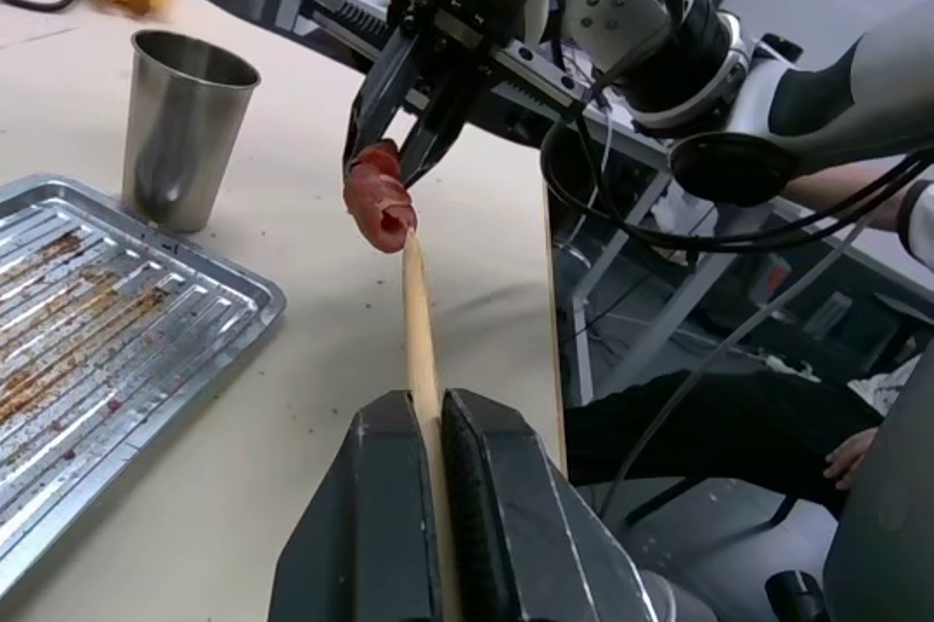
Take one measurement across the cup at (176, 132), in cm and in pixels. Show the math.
Physical size ≈ 5.1 cm
Edge pixels: (129, 115), (232, 152)
Size in the image = √((232 - 129)² + (152 - 115)²) = 109 px
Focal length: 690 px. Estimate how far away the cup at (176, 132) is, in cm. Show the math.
Depth = focal length · physical size / size in the image = 690 · 5.1 / 109 = 32.3 cm
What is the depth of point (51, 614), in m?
0.191
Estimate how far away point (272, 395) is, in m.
0.294
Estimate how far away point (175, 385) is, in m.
0.269
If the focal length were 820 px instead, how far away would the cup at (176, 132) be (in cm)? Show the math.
Depth = focal length · physical size / size in the image = 820 · 5.1 / 109 = 38.4 cm
